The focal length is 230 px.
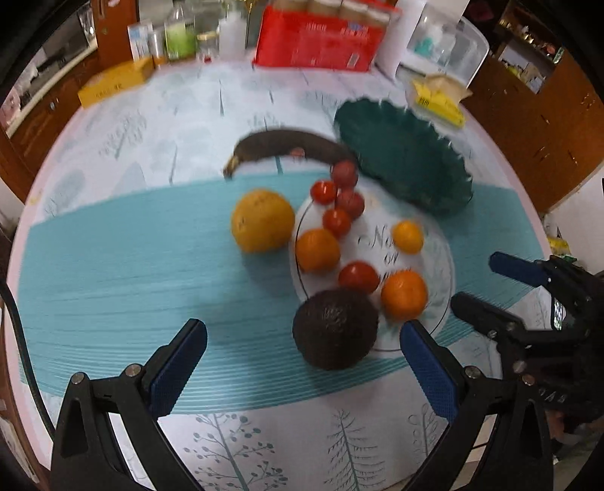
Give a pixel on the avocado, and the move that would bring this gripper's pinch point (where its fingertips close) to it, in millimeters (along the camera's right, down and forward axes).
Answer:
[335, 328], offset (23, 12, 14)

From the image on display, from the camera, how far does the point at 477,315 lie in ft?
0.35

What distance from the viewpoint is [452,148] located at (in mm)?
318

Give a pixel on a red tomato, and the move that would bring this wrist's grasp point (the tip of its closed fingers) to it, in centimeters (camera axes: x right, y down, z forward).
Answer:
(358, 277), offset (4.9, -1.7, 6.2)

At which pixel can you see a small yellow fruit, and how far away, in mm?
(407, 237), 218 mm

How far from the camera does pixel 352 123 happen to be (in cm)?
29.9

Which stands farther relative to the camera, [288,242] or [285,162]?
[285,162]

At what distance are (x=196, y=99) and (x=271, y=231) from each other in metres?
0.31

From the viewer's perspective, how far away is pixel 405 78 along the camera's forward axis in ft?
1.40

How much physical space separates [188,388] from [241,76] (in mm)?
495

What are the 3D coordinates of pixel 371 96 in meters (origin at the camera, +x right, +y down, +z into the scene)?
(0.145, -0.326, 0.379)

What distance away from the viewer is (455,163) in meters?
0.31

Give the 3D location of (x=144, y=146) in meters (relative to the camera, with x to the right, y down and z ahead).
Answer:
(-0.215, -0.150, 0.239)

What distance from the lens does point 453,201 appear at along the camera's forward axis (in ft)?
0.88

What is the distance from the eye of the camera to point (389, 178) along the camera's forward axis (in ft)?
0.86

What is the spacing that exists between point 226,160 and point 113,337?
0.23m

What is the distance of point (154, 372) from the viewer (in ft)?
0.22

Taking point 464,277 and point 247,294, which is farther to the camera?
point 464,277

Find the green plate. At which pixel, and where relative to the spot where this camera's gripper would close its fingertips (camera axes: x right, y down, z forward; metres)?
[403, 158], offset (0.152, -0.178, 0.166)

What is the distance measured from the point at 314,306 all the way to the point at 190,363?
89 millimetres

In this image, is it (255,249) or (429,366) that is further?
(255,249)

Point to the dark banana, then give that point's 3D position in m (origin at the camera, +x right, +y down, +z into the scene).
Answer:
[287, 149], at (-0.015, -0.121, 0.243)
